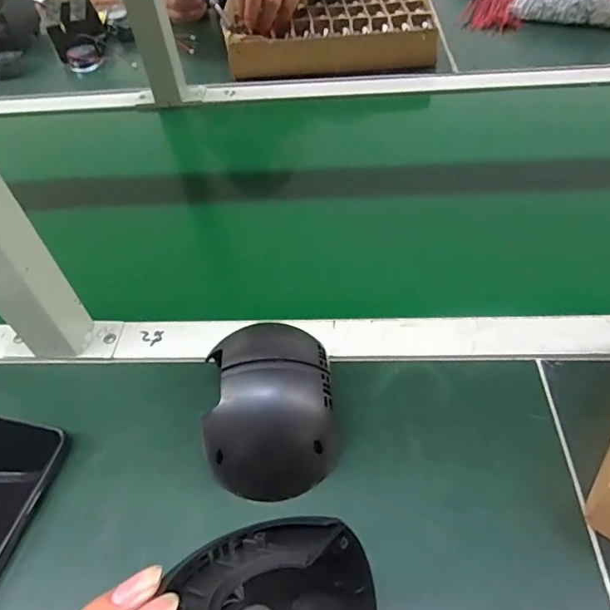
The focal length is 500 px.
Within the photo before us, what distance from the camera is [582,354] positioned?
1.289ft

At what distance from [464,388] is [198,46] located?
76.4 cm

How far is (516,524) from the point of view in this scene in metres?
0.31

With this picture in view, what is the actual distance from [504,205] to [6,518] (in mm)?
815

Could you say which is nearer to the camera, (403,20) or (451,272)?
(403,20)

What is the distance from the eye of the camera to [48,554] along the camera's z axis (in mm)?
323

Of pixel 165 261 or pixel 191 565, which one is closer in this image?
pixel 191 565

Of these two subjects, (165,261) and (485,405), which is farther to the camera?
(165,261)

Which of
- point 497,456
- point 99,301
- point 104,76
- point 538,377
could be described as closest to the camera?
point 497,456

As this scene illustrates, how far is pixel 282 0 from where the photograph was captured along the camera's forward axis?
698 millimetres

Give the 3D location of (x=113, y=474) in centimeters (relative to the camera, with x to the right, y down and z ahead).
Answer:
(-13.7, 12.2, 35.6)

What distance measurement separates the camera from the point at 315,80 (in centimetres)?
73.6

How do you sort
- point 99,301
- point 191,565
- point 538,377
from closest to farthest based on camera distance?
point 191,565, point 538,377, point 99,301

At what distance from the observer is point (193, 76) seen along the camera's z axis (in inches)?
34.59

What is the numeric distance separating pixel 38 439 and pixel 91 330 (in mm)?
110

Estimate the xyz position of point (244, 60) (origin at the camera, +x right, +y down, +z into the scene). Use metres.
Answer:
(-0.088, -0.357, 0.730)

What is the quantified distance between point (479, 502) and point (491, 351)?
12.8 cm

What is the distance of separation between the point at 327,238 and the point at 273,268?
115 mm

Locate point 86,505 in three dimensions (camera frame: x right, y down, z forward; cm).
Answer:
(-15.1, 13.9, 34.2)

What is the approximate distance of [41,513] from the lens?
34.0 cm

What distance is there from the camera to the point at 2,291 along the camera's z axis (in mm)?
377

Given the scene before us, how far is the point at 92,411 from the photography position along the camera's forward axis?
1.278ft
